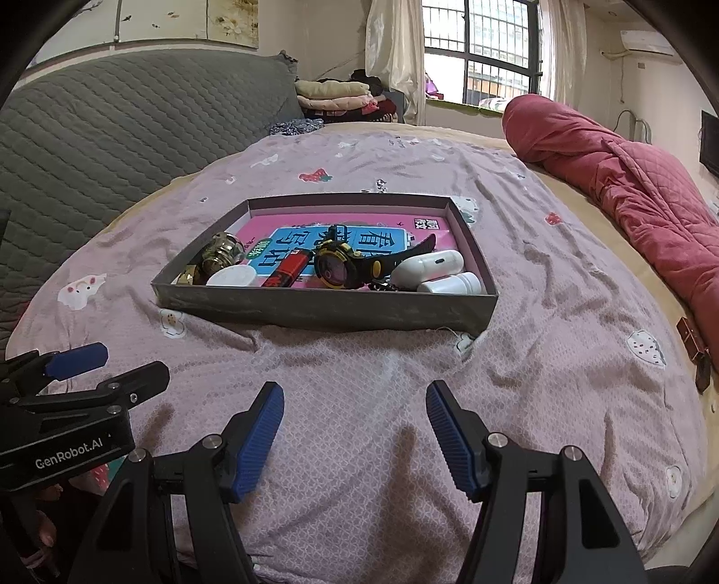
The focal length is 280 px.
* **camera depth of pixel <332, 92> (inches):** 56
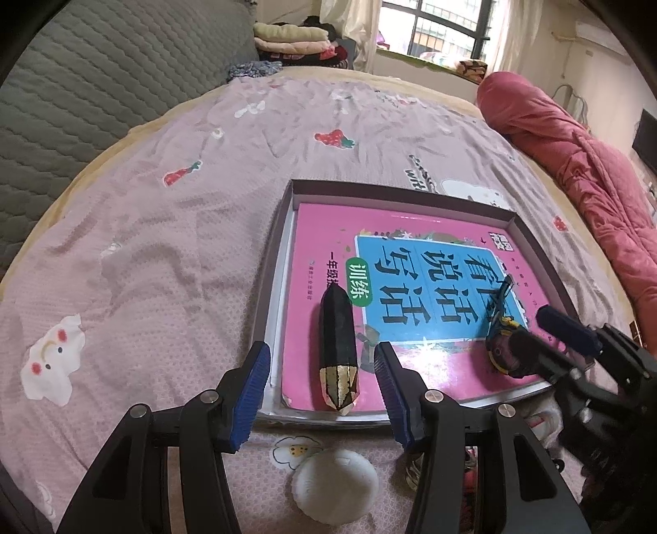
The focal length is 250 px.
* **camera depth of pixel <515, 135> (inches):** 26
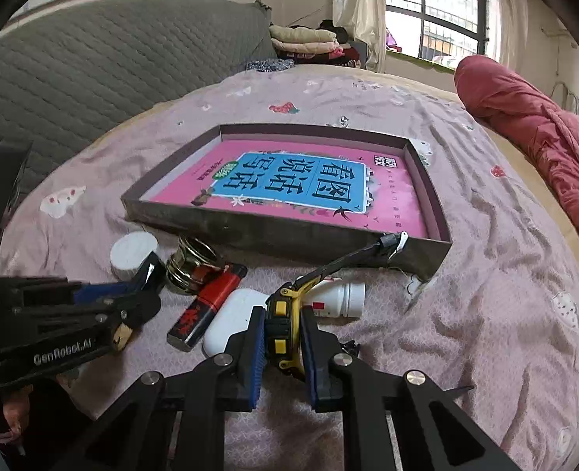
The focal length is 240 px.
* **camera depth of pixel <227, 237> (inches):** 8
